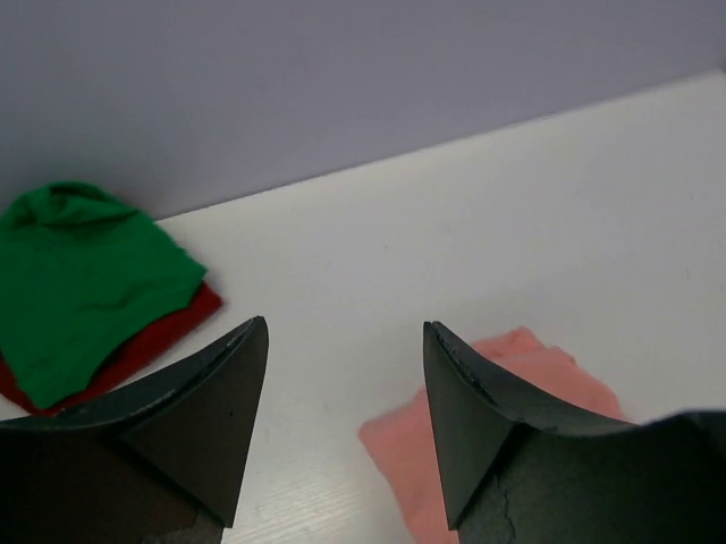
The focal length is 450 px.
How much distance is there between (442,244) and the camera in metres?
0.547

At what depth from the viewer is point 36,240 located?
0.495 m

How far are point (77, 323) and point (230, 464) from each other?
43.4cm

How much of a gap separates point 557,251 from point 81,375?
0.539 meters

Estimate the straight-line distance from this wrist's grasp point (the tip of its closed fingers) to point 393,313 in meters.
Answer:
0.357

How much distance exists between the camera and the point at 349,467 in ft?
1.383

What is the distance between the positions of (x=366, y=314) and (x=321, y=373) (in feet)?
0.274

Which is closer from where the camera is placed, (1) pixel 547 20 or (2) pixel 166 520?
(2) pixel 166 520

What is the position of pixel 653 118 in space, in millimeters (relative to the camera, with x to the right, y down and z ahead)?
(427, -228, 640)

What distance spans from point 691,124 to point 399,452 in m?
0.625

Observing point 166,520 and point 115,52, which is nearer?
point 166,520

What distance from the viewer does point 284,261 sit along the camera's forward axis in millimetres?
550

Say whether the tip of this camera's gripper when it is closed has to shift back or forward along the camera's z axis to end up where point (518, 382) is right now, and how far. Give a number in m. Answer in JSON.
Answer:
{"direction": "back", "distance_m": 0.057}

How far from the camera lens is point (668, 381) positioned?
0.444m

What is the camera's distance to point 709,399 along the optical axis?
432mm

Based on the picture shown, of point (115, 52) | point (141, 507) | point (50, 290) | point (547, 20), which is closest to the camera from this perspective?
point (141, 507)

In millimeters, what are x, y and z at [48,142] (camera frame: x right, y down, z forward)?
(-334, -142, 469)

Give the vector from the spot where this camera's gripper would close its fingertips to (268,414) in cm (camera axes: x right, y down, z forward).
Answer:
(-8.9, 12.5, 30.4)

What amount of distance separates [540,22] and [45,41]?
52.3cm

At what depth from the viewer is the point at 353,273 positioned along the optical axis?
0.533 meters

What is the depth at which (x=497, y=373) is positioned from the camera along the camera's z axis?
0.315 ft

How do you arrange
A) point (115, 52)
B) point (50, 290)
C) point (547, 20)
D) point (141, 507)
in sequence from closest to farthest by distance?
point (141, 507)
point (115, 52)
point (50, 290)
point (547, 20)

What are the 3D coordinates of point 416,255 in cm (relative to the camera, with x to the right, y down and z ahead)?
(6.8, -2.4, 54.1)

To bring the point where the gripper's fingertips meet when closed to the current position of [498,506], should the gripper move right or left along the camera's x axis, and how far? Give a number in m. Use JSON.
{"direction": "right", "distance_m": 0.028}

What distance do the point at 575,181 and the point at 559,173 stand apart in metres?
0.023

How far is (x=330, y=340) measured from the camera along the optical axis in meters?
0.492

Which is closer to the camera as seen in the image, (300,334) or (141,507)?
(141,507)
